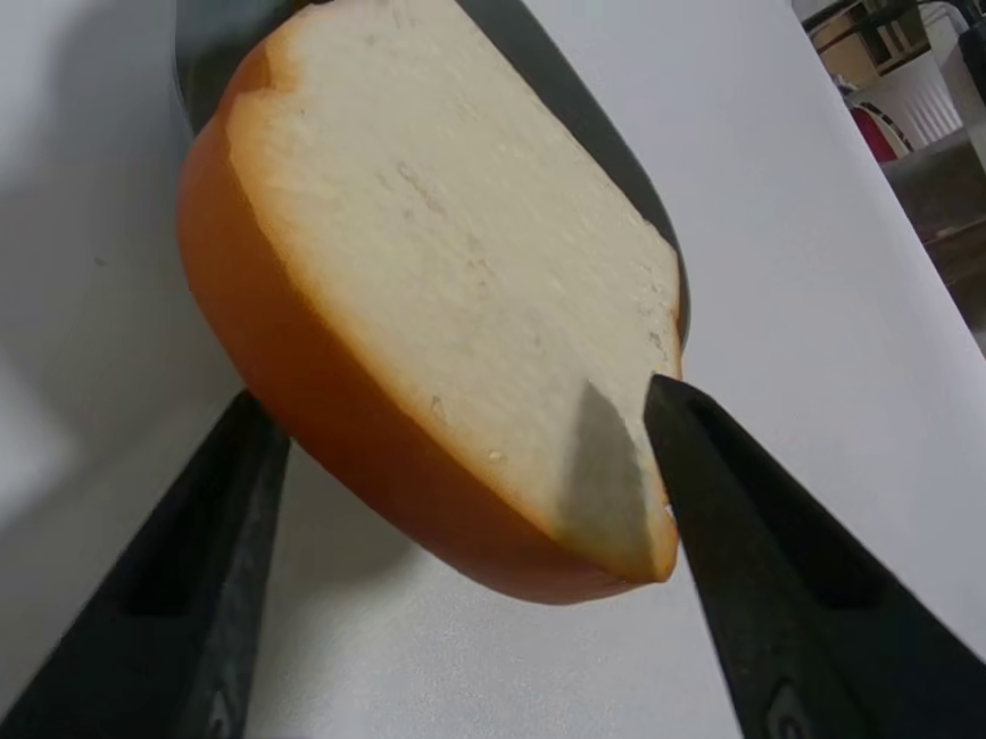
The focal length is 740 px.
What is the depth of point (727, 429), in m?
0.109
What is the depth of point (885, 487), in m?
0.331
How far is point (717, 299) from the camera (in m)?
0.282
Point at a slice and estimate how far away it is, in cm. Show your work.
Position in the image: (454, 285)
Edges: (239, 68), (675, 560)
Size in the image = √((675 - 239)² + (560 - 68)²) = 657 px
True size ≈ 10.0 cm
Depth = focal length × true size / size in the image = 740 × 10.0 / 657 = 11.3 cm
